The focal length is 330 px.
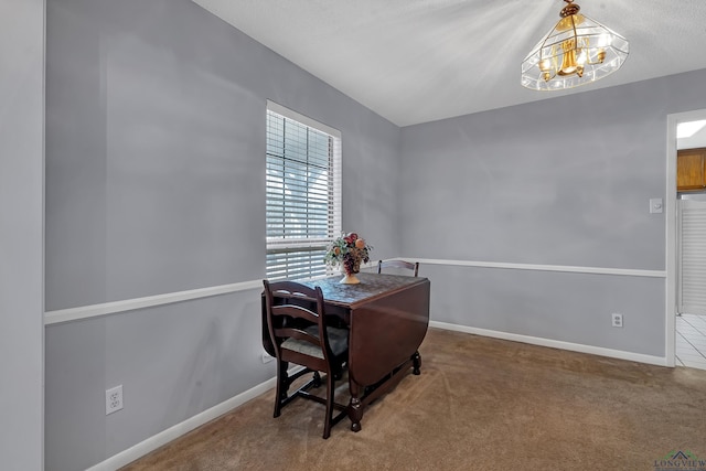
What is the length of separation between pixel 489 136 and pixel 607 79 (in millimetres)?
1055

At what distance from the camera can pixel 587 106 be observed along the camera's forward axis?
3.06 meters

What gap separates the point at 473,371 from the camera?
2668 mm

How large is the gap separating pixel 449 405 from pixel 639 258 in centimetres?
220

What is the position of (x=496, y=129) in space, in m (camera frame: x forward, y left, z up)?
(3.51, -1.54, 1.14)

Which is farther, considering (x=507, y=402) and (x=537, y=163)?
(x=537, y=163)

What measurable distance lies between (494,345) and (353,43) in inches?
117

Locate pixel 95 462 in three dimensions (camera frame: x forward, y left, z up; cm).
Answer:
(149, 117, -104)

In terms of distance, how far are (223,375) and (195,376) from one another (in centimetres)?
19

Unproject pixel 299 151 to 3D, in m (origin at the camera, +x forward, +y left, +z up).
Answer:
(2.70, 0.44, 0.69)

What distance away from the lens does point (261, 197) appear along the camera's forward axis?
2301 mm

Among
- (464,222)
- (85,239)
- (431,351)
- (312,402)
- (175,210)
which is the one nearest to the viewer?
(85,239)

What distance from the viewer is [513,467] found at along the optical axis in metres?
1.59

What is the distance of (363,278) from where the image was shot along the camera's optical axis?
8.39 feet

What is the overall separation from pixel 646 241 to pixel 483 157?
63.7 inches

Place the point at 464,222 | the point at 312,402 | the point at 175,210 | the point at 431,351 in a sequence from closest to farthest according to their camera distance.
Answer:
the point at 175,210 → the point at 312,402 → the point at 431,351 → the point at 464,222

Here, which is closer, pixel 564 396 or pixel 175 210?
pixel 175 210

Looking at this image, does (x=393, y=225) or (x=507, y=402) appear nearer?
(x=507, y=402)

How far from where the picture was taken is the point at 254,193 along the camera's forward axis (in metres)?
2.25

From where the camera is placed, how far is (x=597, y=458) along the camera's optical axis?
164cm

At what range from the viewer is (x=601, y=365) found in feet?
9.11

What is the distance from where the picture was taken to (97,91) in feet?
4.95

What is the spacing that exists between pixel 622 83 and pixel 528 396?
279 cm
